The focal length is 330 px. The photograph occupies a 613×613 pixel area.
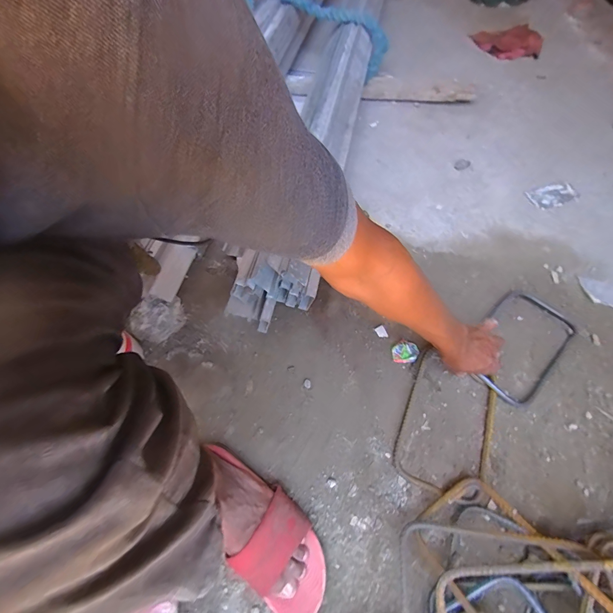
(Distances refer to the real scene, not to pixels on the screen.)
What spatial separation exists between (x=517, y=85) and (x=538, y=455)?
4.230 feet

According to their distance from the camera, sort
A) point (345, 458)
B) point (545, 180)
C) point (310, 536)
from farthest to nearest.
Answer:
point (545, 180)
point (345, 458)
point (310, 536)

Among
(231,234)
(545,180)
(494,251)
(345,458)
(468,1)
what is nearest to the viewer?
(231,234)

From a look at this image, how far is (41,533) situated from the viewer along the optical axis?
0.096 meters

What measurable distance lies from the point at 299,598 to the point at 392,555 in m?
0.146

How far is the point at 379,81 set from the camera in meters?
1.156

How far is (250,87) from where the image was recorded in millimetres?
163

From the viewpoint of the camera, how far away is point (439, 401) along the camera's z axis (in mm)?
600

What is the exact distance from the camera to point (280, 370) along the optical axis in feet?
2.084

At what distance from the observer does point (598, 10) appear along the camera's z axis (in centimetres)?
151.8

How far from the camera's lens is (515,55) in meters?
1.320

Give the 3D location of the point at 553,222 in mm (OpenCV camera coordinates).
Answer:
(624, -213, 827)

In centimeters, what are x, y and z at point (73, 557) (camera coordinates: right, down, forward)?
(-7.7, 8.3, 10.8)

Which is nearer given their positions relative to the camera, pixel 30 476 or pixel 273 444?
pixel 30 476

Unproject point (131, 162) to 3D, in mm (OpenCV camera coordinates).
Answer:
(-87, -72, 162)

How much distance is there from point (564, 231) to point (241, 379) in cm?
85.0

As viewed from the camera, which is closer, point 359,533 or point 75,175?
point 75,175

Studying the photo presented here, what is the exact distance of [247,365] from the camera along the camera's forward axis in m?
0.635

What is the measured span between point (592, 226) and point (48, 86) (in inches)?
41.87

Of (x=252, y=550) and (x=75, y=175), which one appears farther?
(x=252, y=550)

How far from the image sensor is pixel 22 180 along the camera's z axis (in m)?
0.169

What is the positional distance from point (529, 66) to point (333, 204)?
4.985ft

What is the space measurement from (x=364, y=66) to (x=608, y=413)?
115.0 cm
